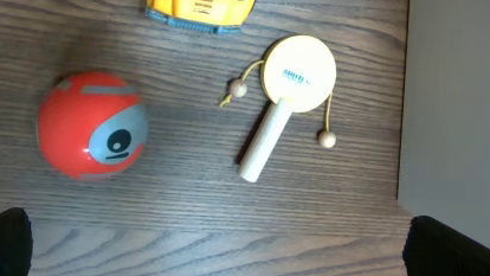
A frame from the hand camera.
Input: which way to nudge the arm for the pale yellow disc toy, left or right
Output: Right, judging by the image.
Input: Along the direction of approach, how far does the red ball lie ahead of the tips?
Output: Around 0.090m forward.
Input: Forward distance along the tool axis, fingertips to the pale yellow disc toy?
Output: It's 0.158m.
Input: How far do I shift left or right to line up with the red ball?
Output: Around 0.062m to the left.
